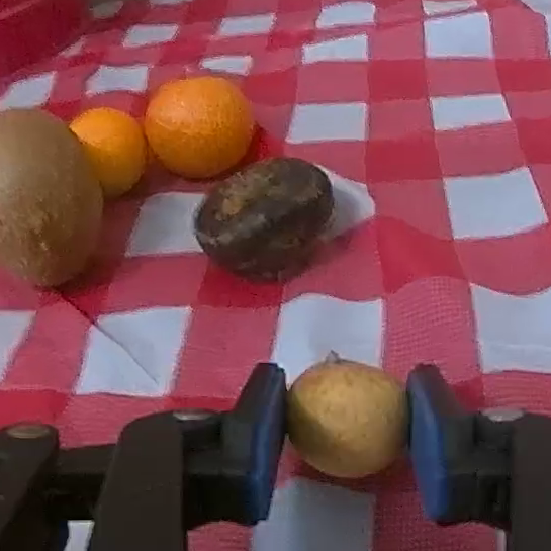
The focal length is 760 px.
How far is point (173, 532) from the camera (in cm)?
6.7
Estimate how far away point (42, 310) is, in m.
0.220
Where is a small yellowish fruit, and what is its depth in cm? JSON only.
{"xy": [346, 409], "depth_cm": 12.4}
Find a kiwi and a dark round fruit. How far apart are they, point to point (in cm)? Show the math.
Kiwi: pixel (31, 186), depth ≈ 20.7 cm
Dark round fruit: pixel (262, 222), depth ≈ 20.9 cm
Difference in the image plane ≈ 6.9 cm
Depth difference = 20.9 - 20.7 = 0.2 cm
Total distance = sqrt(difference in the image plane^2 + depth difference^2) = sqrt(6.9^2 + 0.2^2) = 6.9 cm
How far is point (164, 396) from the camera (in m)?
0.186
